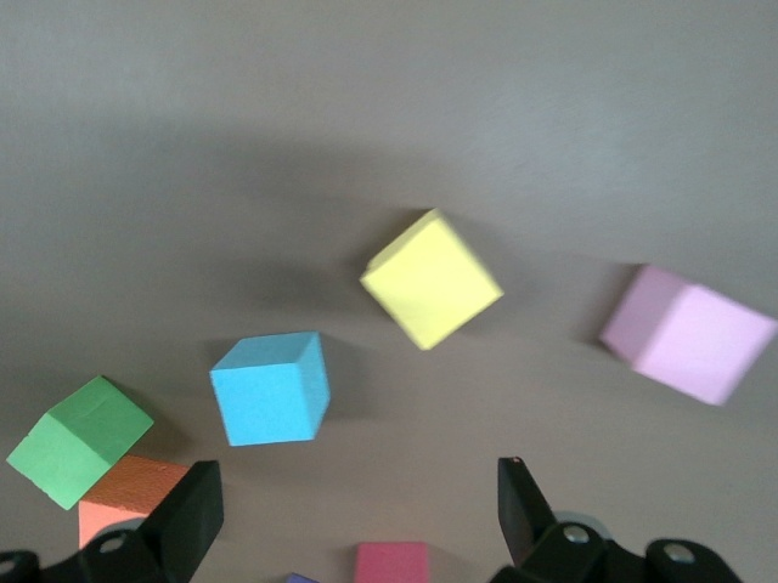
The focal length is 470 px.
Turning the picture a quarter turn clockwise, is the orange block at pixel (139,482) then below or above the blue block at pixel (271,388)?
above
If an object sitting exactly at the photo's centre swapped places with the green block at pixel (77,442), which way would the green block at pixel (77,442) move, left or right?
right
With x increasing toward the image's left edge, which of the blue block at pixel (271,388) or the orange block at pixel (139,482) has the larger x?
the orange block
